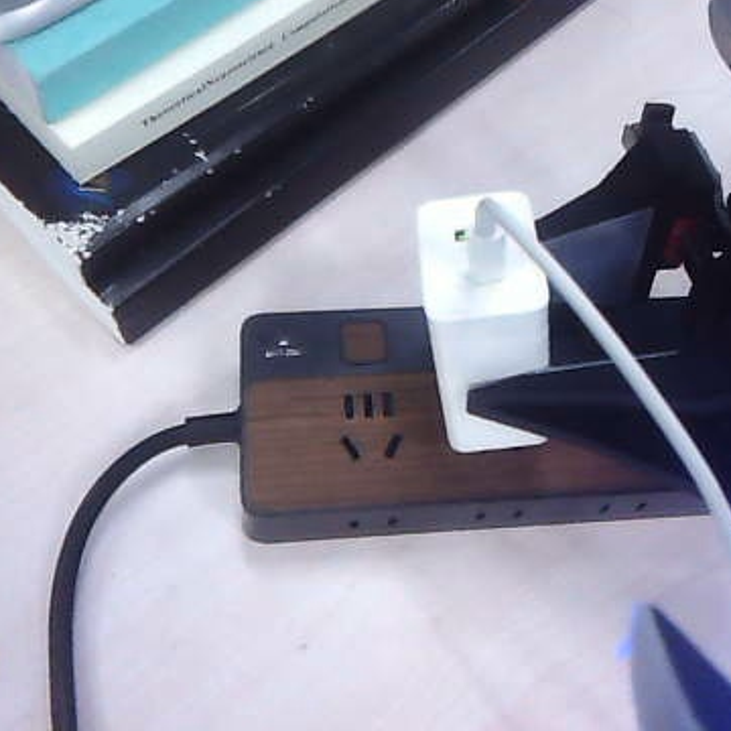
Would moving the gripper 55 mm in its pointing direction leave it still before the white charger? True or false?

true

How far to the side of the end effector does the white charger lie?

right by 32 mm

